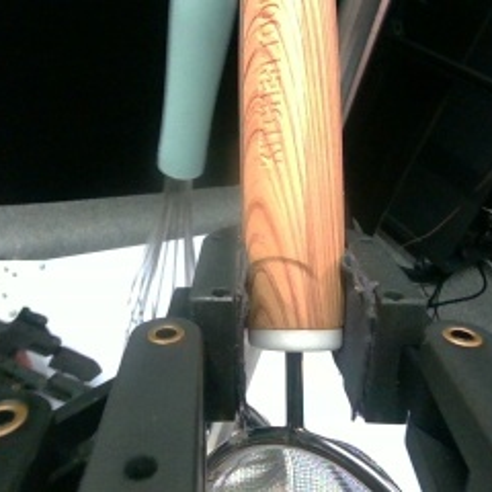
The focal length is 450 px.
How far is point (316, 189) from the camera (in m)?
0.095
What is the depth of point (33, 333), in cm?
36.5
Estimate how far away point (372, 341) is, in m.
0.075
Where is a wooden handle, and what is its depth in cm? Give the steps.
Position in the image: (290, 85)
Edge pixels: (243, 166), (341, 164)
Size in the image = √((341 − 243)² + (166 − 164)²) = 98 px
Actual size ≈ 2.2 cm
Distance = focal length × actual size / size in the image = 450 × 2.2 / 98 = 10.1 cm
